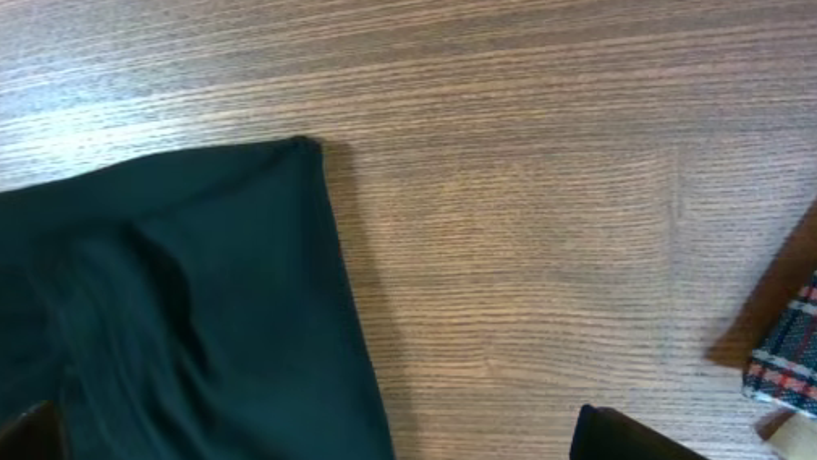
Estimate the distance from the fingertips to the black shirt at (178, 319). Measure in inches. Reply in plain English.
Around 7.1 inches, I'd say.
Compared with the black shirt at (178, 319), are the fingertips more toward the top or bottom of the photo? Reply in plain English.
The fingertips are nearer the bottom of the photo than the black shirt at (178, 319).
